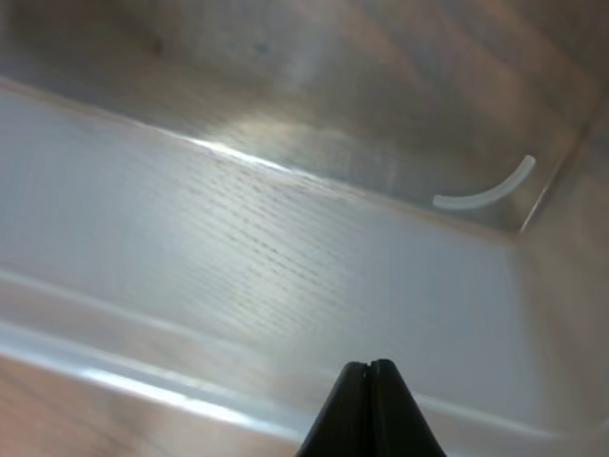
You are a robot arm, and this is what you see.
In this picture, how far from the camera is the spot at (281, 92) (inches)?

The spot at (281, 92) sits about 7 inches away.

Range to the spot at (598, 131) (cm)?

Its depth is about 15 centimetres.

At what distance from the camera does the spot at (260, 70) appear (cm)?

Roughly 17 centimetres.

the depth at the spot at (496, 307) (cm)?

Approximately 19 centimetres.

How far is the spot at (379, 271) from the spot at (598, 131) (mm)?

Best guess: 97 millimetres.

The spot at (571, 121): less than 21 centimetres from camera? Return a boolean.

true

